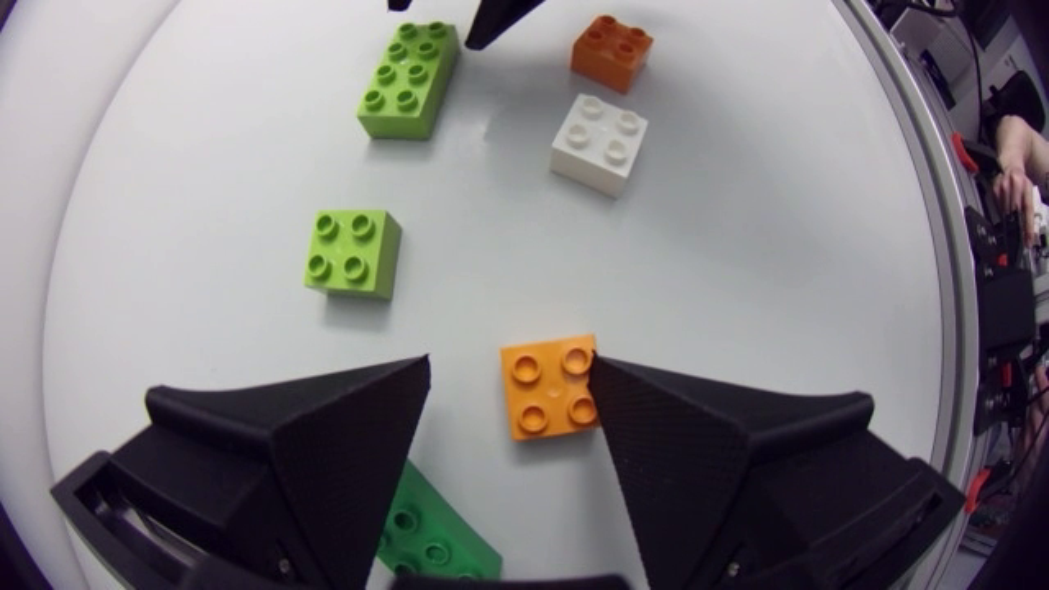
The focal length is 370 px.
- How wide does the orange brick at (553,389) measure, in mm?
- I'd put it at 27 millimeters.
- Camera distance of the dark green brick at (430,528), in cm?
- Depth: 10.3 centimeters.
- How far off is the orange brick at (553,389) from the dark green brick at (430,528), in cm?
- Approximately 6.6 centimeters.
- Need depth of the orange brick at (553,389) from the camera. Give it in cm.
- It's roughly 11.4 centimeters from the lens.
